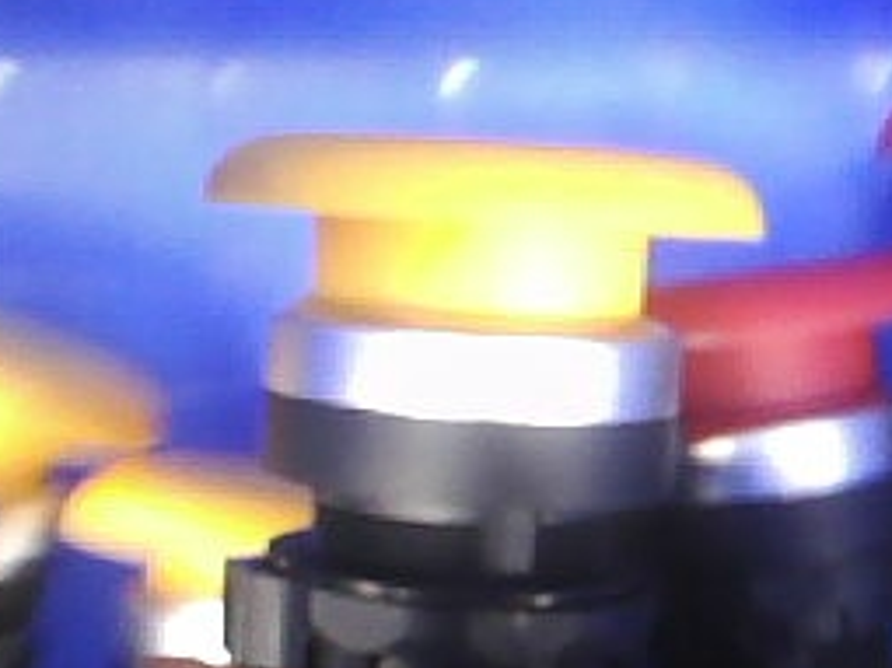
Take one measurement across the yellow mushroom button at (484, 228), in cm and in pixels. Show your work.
Real size ~ 1.1 cm
Edges: (481, 322), (488, 144)
Size in pixels = sqrt((488 - 481)**2 + (322 - 144)**2) = 178 px
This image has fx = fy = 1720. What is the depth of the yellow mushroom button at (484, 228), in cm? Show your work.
Distance from the camera = focal length * real size / size in pixels = 1720 * 1.1 / 178 = 10.6 cm
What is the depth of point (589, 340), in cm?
10.8
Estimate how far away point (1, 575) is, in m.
0.14
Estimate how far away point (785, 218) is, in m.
0.17
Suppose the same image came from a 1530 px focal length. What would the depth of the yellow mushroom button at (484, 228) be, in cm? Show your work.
Distance from the camera = focal length * real size / size in pixels = 1530 * 1.1 / 178 = 9.5 cm
